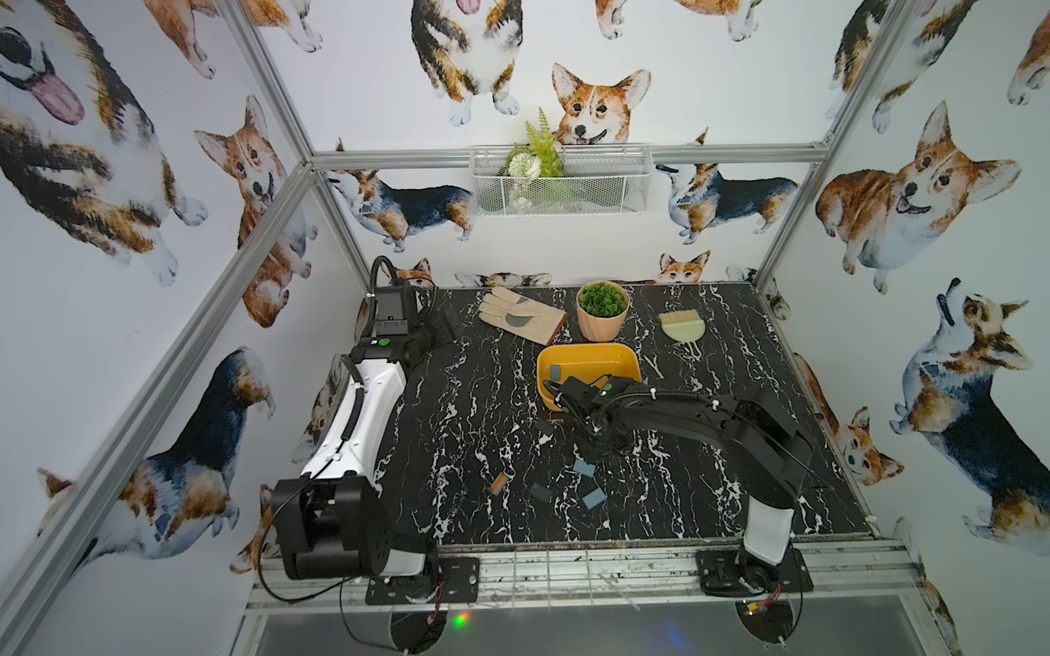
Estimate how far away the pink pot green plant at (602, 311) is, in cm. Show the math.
Opposite edges: (577, 311), (626, 311)
Real span ≈ 12.8 cm
Apparent span = 626 - 577 = 49 px
Focal length ≈ 410 px
Distance from the camera = focal length * real span / apparent span = 410 * 12.8 / 49 = 107.1 cm
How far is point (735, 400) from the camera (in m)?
0.53
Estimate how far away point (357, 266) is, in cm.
116.4
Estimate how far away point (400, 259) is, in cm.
117.5
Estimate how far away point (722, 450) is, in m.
0.49
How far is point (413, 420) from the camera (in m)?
0.97
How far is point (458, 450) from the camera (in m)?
0.92
